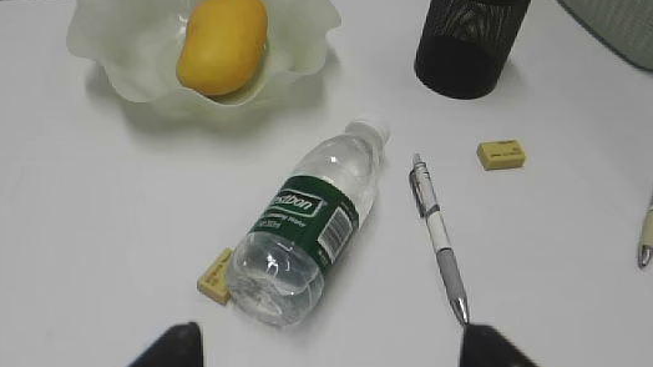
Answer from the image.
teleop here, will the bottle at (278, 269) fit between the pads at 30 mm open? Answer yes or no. No.
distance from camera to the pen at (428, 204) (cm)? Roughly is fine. 45
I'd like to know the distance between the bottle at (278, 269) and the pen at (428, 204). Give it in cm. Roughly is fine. 15
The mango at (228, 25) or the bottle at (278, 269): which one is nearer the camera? bottle
